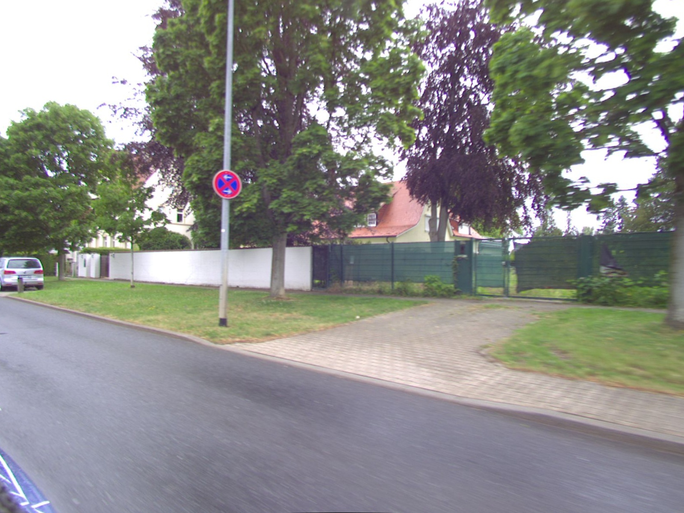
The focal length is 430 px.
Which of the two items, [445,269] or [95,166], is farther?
[95,166]

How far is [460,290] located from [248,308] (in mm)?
6781

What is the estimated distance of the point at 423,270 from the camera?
1498cm

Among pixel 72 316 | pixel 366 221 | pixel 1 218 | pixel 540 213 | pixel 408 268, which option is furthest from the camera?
pixel 540 213

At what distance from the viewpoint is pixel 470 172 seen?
26.8 metres

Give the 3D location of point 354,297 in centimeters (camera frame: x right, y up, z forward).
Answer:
(46, -143, 1540)

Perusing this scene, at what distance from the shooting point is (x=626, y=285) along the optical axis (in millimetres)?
10986

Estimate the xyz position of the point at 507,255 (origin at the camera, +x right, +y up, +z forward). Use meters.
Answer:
(5.08, 0.02, 13.02)

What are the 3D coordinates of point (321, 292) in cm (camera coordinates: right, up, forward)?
(-88, -149, 1820)

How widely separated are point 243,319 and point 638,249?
10.1 meters

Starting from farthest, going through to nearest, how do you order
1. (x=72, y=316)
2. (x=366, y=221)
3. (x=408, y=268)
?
(x=408, y=268)
(x=72, y=316)
(x=366, y=221)

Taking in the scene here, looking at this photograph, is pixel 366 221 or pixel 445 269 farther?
pixel 445 269

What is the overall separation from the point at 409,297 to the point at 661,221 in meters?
36.1

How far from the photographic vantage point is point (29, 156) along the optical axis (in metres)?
24.7

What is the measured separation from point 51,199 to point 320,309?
2039cm

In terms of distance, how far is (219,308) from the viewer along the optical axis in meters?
12.8

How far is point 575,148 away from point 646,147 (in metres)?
1.12

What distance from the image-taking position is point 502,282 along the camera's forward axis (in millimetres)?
13220

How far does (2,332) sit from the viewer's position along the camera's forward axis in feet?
30.7

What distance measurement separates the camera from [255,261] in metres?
21.0

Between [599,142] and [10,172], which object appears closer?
[599,142]

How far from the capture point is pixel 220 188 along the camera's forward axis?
10711 mm

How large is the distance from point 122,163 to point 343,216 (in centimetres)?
1372
